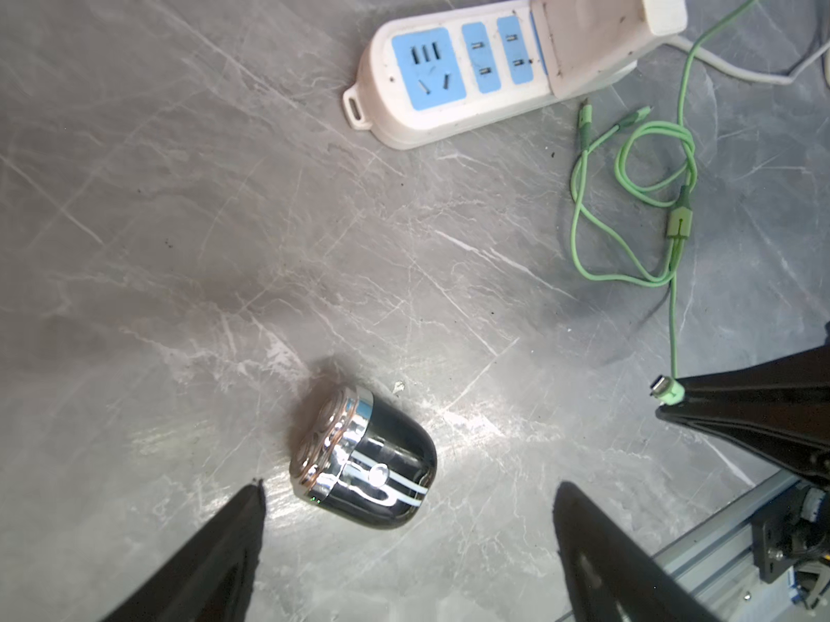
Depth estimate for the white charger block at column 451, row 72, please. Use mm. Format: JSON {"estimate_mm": 182}
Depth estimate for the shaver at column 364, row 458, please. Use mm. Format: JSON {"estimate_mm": 167}
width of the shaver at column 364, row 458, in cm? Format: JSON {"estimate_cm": 6.9}
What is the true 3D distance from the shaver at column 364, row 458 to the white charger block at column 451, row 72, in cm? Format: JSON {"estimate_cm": 18.8}
